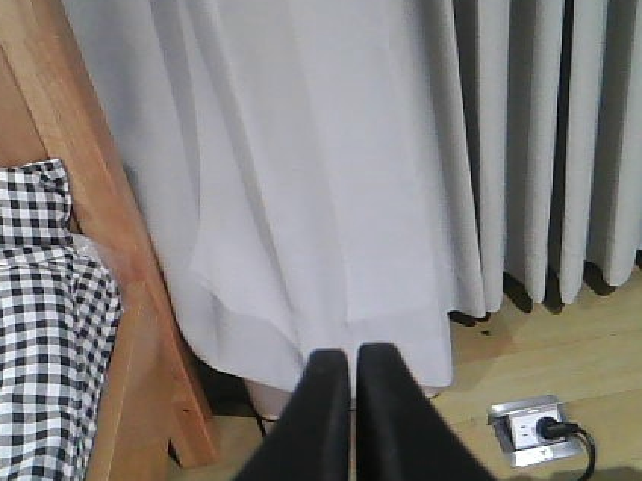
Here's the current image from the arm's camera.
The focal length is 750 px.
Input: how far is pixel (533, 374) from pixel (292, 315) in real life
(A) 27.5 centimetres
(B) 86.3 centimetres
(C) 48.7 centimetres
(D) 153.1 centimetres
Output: C
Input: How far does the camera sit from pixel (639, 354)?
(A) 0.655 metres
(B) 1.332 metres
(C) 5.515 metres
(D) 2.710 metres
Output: B
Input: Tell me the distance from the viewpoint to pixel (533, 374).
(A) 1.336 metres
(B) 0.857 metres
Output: A
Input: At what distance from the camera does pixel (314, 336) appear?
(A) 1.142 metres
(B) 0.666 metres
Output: A
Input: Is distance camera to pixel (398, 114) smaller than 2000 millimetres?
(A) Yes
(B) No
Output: A
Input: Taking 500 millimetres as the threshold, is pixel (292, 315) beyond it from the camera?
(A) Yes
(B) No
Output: A
